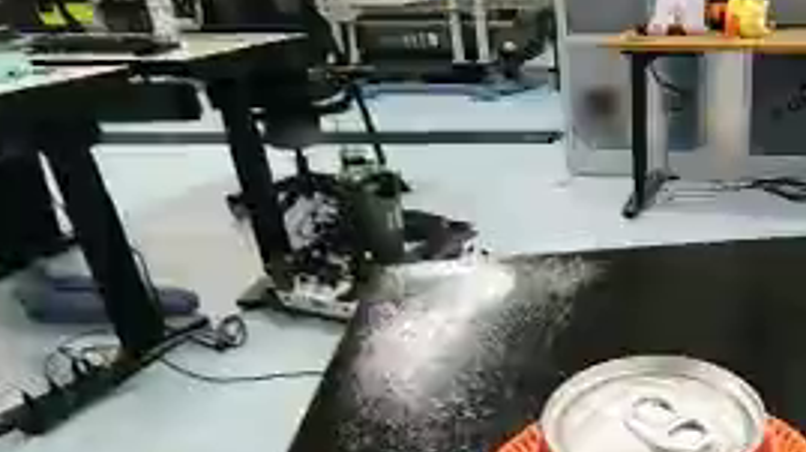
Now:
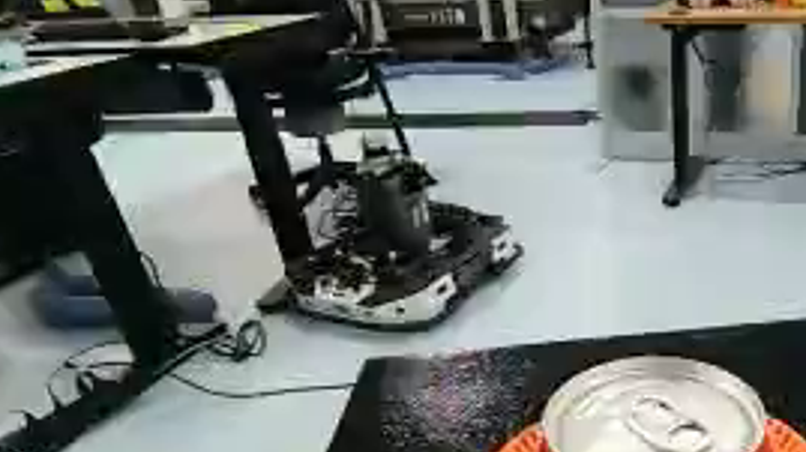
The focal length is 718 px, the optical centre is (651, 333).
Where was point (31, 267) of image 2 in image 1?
[14, 267]
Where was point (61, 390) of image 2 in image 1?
[56, 373]
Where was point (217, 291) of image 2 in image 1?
[198, 289]
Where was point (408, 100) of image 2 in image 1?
[385, 116]
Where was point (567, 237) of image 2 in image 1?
[533, 244]
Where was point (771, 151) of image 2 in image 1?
[724, 168]
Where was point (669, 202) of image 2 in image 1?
[629, 214]
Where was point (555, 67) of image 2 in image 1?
[524, 89]
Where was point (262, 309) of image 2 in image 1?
[242, 306]
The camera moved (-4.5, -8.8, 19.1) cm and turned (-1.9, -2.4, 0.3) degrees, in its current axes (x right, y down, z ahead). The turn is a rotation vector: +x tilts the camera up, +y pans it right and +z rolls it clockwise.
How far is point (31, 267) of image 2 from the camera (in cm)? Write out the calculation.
Match in image 1: (14, 267)
Lens distortion: too large to triangulate
Depth by eye ~ 261.9 cm
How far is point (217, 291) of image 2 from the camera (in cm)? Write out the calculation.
Match in image 1: (198, 289)
Lens distortion: small
Without the rotation = (198, 289) rotated by (1.9, 2.4, -0.3) degrees = (238, 269)
Disparity in y = 269 - 291 = -22 px
Pixels from centre = 269 - 333 = -64 px
Depth = (focal length * move down - pixels from centre * move ahead) / disparity = (718 * (-8.8) - (-64) * 19.1) / (-22) = (-6318.4 - (-1222.4)) / (-22) = -5096 / (-22) = 231.6 cm
